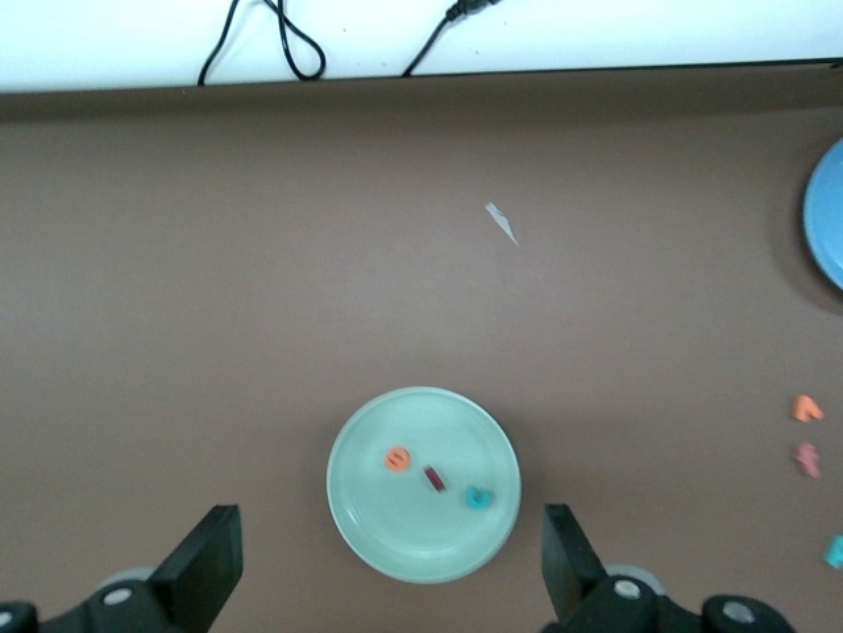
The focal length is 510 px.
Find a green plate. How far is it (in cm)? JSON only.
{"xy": [419, 533], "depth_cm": 53.7}
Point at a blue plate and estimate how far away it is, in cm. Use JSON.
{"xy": [823, 197], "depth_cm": 51.5}
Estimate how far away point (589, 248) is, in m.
0.542
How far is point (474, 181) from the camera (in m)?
0.551
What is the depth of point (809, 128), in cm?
53.1
